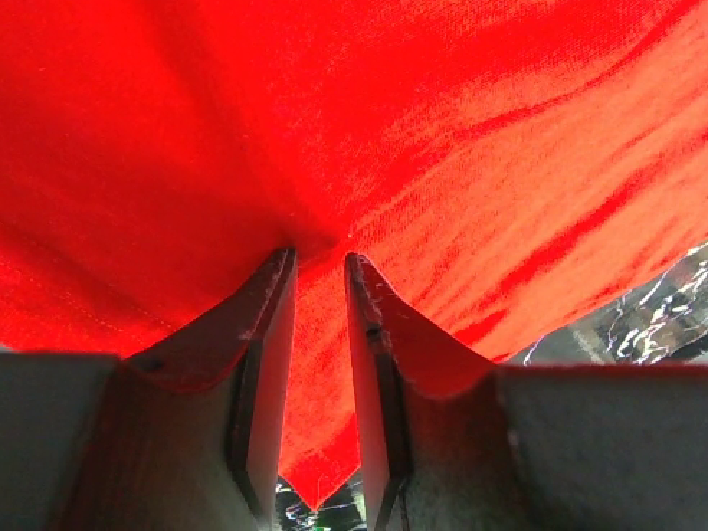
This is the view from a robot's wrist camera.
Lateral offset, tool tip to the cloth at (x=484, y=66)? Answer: Right: 0.038 m
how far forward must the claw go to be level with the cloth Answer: Around 0.023 m
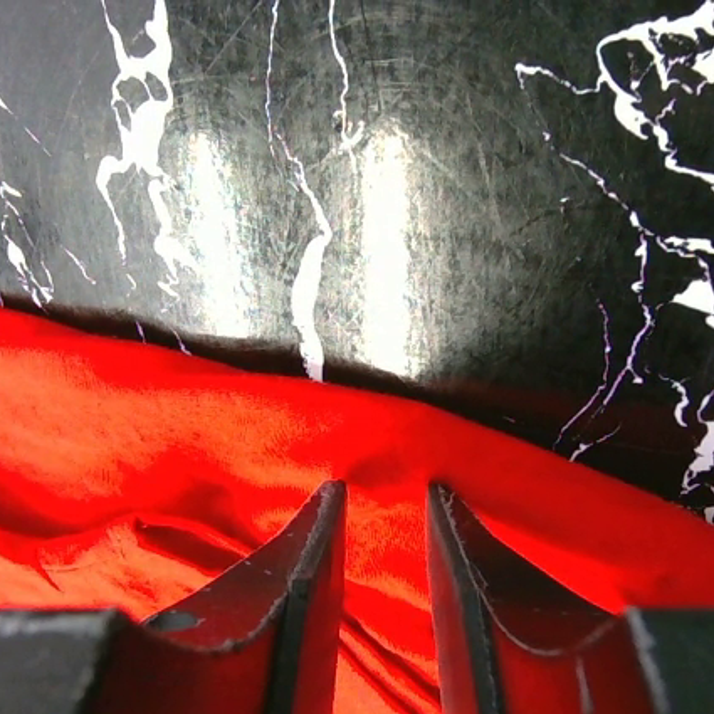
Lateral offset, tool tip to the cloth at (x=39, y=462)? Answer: Left: 0.115 m
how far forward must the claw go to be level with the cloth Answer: Around 0.045 m
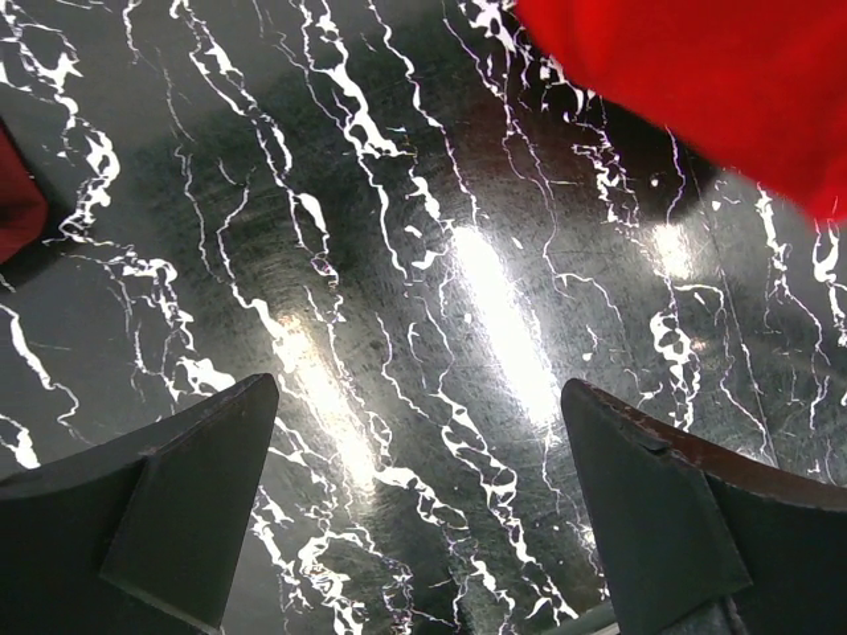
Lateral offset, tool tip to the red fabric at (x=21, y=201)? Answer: Left: 0.231 m
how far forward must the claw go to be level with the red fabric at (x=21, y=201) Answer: Around 0.159 m
